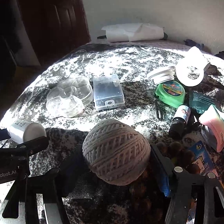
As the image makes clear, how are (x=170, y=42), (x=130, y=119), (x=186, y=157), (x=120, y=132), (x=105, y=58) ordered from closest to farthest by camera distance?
(x=120, y=132), (x=186, y=157), (x=130, y=119), (x=105, y=58), (x=170, y=42)

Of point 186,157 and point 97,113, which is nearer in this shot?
point 186,157

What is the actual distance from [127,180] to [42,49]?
180.1cm

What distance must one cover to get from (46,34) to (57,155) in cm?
172.3

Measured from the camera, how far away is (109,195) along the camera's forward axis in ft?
0.396

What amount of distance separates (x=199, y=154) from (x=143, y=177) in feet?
0.288

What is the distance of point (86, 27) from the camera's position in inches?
25.20

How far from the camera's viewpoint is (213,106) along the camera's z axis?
0.164 m

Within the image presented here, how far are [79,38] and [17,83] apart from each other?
3.826 feet

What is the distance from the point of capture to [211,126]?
0.443 feet

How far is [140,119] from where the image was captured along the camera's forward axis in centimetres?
18.4

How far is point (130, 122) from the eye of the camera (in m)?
0.182

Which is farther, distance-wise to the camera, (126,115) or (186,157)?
(126,115)

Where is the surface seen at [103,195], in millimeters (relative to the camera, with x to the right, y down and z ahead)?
(-11, 102, 122)

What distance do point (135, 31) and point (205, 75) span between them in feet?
0.925

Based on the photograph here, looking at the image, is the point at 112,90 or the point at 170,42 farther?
the point at 170,42

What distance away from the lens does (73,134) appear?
182 millimetres

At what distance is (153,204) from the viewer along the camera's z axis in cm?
10.0

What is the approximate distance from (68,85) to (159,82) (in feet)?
0.600

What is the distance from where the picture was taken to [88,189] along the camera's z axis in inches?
5.01

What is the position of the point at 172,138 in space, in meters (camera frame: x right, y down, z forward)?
(0.089, 0.039, 0.157)

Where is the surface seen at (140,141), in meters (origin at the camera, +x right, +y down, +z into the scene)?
(0.023, 0.025, 0.095)

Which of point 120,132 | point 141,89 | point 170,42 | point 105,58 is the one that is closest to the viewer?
point 120,132
